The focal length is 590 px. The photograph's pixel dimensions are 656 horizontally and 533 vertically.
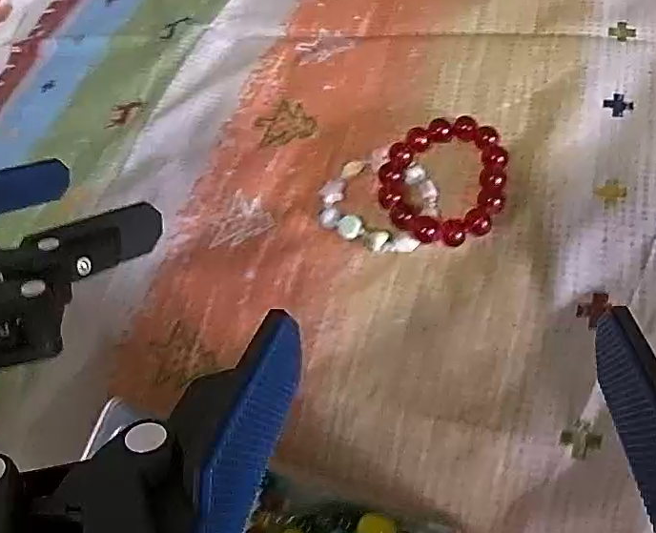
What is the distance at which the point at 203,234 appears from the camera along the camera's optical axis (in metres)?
0.32

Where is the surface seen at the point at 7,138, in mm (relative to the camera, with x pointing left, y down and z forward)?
(291, -98, 457)

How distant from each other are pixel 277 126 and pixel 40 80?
0.29m

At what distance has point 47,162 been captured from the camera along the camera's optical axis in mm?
239

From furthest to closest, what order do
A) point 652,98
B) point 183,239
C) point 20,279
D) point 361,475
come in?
point 183,239
point 652,98
point 361,475
point 20,279

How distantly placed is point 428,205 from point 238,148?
12.9 centimetres

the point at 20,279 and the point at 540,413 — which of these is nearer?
the point at 20,279

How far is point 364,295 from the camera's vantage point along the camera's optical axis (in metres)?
0.27

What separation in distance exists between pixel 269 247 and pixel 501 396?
140 millimetres

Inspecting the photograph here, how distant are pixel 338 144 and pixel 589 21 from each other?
0.17 meters

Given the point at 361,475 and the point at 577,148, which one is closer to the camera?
the point at 361,475

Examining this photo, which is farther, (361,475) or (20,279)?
(361,475)

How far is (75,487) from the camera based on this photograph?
8.0cm

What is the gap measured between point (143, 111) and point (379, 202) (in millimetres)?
207

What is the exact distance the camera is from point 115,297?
321mm

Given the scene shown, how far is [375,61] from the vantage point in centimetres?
34.5

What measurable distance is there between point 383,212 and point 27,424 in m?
0.24

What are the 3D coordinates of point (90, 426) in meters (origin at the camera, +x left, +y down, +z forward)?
(0.128, 0.086, 0.286)

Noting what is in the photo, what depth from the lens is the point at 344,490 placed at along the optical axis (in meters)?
0.23

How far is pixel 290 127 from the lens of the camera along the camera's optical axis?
341mm

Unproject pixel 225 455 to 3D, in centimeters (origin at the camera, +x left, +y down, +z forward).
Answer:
(1.7, 2.9, 8.7)

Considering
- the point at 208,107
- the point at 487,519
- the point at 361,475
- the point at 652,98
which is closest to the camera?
the point at 487,519

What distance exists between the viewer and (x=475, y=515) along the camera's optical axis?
208 millimetres
